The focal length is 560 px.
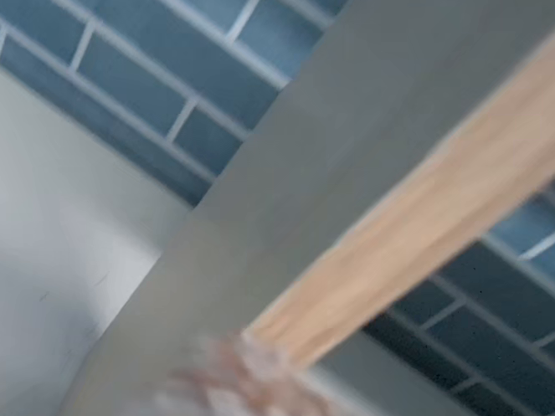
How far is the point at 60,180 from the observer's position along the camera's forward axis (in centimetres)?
37.9

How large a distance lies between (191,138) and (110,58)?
84 mm

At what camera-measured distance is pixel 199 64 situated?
439mm

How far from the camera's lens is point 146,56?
44.1 centimetres

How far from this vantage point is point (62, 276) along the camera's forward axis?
32.3cm

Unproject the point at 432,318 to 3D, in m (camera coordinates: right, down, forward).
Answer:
(0.113, 0.084, 0.501)

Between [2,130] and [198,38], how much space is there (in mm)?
150

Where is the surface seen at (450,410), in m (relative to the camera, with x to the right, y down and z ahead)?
(0.128, 0.149, 0.489)

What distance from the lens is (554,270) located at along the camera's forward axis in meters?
0.47

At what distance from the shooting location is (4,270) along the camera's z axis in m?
0.30

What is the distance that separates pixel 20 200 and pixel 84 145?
0.293 feet

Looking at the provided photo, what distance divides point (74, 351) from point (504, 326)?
1.103 feet

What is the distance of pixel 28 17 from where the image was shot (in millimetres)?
438

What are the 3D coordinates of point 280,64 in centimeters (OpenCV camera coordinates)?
(-0.4, -8.8, 43.3)

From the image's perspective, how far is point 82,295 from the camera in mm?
323

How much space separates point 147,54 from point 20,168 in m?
0.13

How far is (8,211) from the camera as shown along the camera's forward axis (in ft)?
1.08
